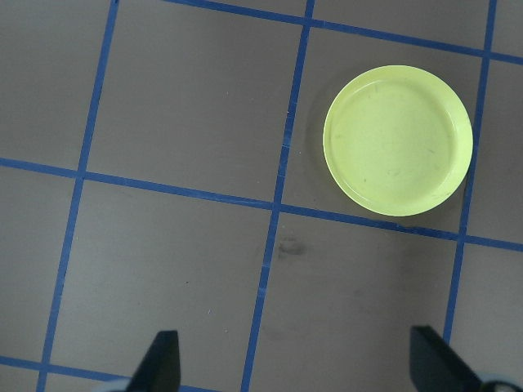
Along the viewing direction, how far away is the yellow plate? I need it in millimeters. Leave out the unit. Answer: 474
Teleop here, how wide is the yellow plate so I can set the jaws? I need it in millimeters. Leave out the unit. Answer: 184
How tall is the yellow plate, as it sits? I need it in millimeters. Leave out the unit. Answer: 15
